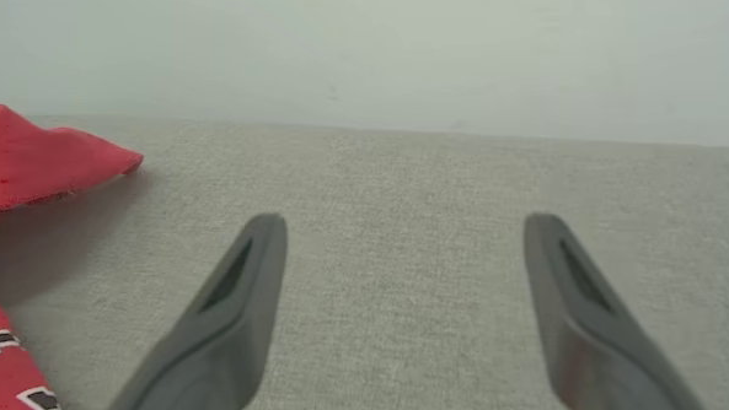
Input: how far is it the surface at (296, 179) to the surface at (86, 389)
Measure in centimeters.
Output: Approx. 16.0 cm
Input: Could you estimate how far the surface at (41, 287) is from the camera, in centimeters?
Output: Approx. 28.0 cm
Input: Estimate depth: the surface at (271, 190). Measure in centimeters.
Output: Approx. 34.1 cm
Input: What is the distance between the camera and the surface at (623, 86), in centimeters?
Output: Approx. 53.9 cm
